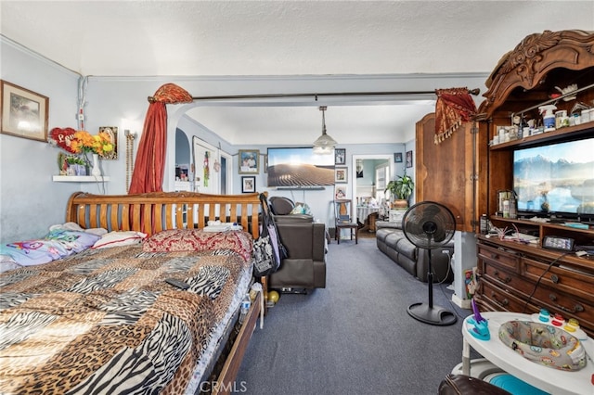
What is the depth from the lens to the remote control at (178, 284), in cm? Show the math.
Edges: (166, 278), (189, 287)
Real size across the view ≈ 12.9 cm
Size in the image = √((189 - 166)² + (287 - 278)²) = 25 px
Focal length ≈ 230 px
Distance = focal length · real size / size in the image = 230 · 12.9 / 25 = 118.7 cm
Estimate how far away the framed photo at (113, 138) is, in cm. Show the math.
Edges: (108, 126), (108, 159)
Real size across the view ≈ 38.0 cm
Size in the image = 159 - 126 = 33 px
Distance = focal length · real size / size in the image = 230 · 38.0 / 33 = 264.8 cm
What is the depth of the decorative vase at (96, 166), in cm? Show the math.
Edges: (96, 154), (96, 177)
Real size across the view ≈ 25.1 cm
Size in the image = 177 - 154 = 23 px
Distance = focal length · real size / size in the image = 230 · 25.1 / 23 = 251.0 cm
